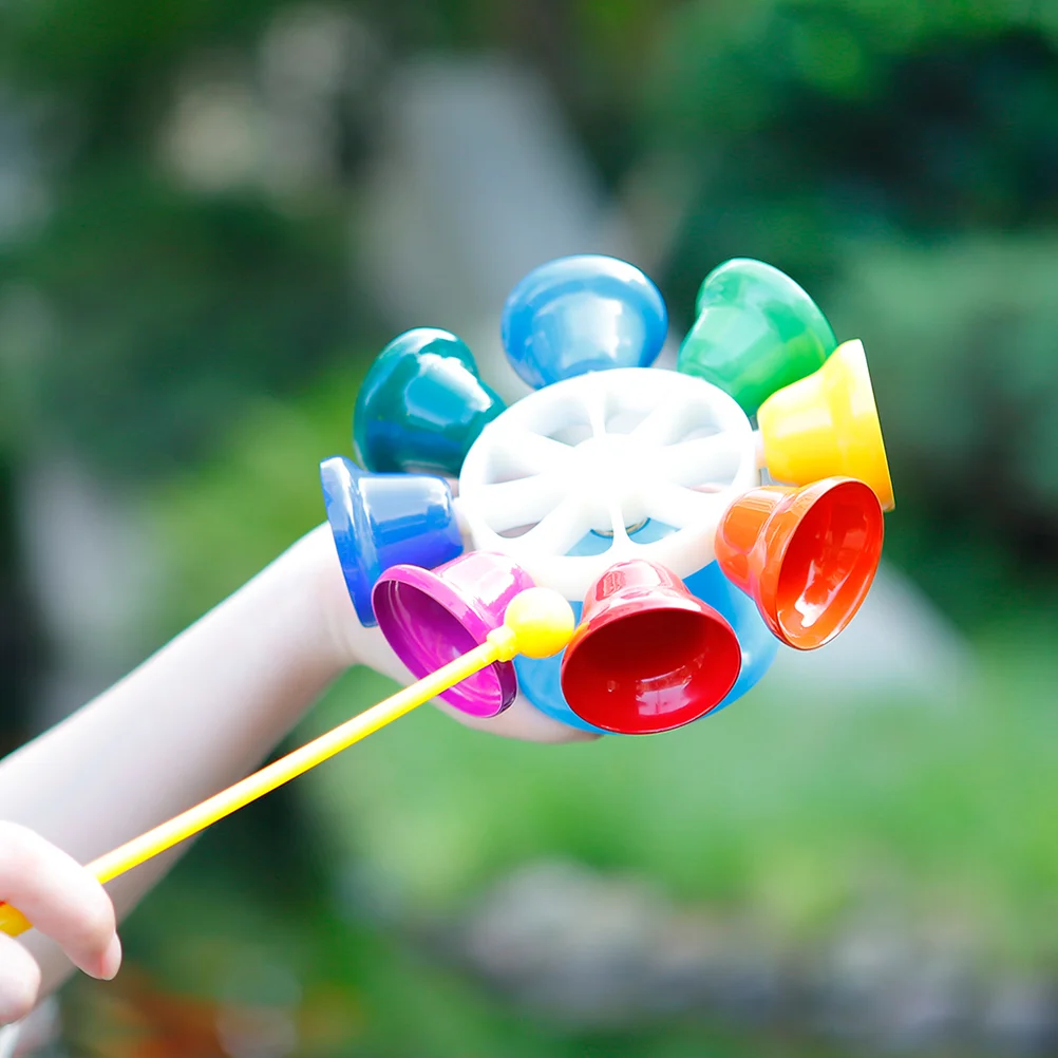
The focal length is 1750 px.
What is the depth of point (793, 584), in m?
0.556
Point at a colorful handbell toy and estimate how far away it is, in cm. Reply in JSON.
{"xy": [621, 492], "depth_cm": 59.3}
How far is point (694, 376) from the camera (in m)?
0.635
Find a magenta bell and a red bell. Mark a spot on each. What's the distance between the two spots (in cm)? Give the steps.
Magenta bell: pixel (452, 621), depth ≈ 58.0 cm
Red bell: pixel (646, 654), depth ≈ 55.7 cm
Offset across the image ≈ 6.4 cm
Depth offset = 58.0 − 55.7 = 2.3 cm
Distance = √(offset across the image² + depth offset²) = √(6.4² + 2.3²) = 6.8 cm
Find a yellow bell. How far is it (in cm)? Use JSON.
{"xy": [827, 427], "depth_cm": 57.8}
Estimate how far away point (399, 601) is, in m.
0.576
